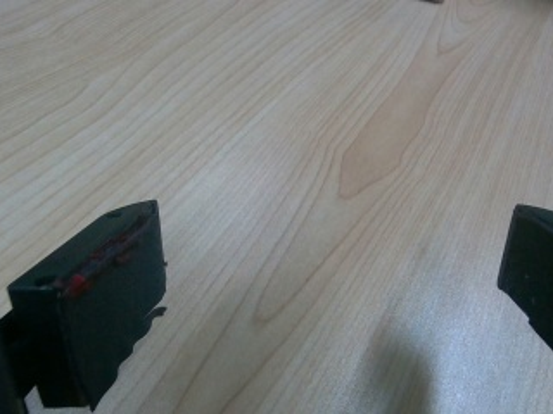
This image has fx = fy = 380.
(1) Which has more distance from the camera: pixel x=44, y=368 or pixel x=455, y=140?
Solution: pixel x=455, y=140
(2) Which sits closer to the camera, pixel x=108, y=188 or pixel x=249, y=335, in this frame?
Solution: pixel x=249, y=335
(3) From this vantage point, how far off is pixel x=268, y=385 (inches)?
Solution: 4.2
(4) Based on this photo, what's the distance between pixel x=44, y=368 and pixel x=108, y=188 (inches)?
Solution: 3.7
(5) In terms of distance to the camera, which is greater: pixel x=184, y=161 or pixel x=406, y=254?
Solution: pixel x=184, y=161
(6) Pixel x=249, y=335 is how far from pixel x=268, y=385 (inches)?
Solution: 0.6
